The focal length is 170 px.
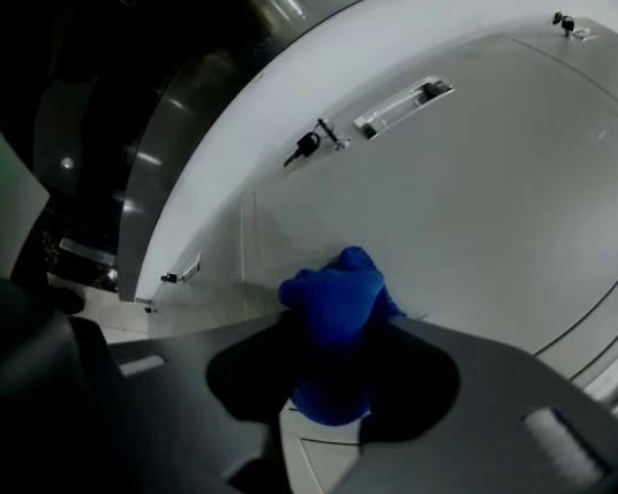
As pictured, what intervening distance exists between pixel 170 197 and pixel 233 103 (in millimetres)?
222

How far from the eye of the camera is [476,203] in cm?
7.9

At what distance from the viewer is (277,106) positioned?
7.99 inches

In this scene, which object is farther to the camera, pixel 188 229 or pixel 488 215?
pixel 188 229

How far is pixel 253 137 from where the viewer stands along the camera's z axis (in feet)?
0.780

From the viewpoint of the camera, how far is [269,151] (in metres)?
0.261

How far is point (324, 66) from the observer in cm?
16.1

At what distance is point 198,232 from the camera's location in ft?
1.279

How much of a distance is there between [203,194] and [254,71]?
238 millimetres

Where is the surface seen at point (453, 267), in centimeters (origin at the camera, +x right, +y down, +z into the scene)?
(8.4, 1.4, 8.3)

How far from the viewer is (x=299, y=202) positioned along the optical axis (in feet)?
0.588

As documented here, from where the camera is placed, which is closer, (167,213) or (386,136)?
(386,136)

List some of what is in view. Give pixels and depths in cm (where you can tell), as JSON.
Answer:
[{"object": "wad", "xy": [336, 305], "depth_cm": 8.7}, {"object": "handle", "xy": [402, 105], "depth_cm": 12.6}, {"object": "painted panel", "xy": [503, 189]}]

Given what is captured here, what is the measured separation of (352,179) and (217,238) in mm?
251

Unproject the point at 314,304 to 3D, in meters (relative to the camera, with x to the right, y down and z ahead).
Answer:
(0.002, 0.030, 0.090)

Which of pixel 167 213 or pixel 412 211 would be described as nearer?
pixel 412 211

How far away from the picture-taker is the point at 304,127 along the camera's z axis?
23.4cm

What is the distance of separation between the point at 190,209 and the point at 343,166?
332mm
